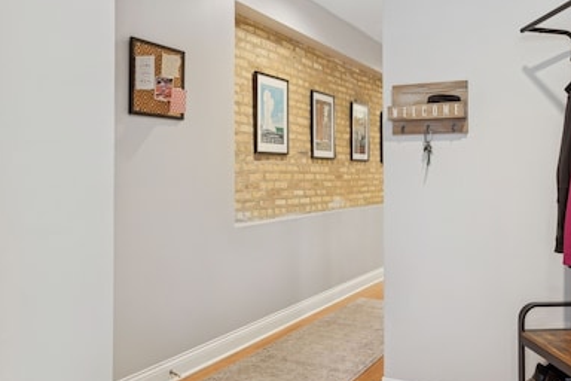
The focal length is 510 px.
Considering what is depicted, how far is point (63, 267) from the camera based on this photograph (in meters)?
1.22

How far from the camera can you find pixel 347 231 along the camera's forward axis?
198 inches

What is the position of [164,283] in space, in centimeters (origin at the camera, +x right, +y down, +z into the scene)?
(-67, 52, 290)

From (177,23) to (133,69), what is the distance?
1.62 feet

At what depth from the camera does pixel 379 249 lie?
5.83 metres

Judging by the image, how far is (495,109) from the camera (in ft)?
7.55

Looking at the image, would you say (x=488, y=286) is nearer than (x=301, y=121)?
Yes

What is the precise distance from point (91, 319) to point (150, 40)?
6.20 feet

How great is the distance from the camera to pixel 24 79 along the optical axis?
1.12 m

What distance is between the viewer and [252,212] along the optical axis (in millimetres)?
3929

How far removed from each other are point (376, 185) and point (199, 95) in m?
3.39

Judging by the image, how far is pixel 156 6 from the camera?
111 inches

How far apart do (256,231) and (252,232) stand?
0.18ft

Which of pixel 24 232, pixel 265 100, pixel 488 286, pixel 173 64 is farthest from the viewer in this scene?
pixel 265 100

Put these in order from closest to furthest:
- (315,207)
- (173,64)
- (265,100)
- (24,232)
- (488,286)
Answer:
(24,232), (488,286), (173,64), (265,100), (315,207)

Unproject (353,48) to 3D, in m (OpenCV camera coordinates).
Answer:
(0.69, -1.45, 5.06)

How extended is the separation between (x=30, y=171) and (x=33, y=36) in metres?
0.29

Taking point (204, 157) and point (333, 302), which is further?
point (333, 302)

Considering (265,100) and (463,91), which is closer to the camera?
(463,91)

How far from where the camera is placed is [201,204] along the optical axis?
125 inches

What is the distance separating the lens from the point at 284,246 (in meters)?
4.04

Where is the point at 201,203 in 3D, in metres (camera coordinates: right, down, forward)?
(-0.51, 0.07, 3.18)

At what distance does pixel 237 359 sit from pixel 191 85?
175cm
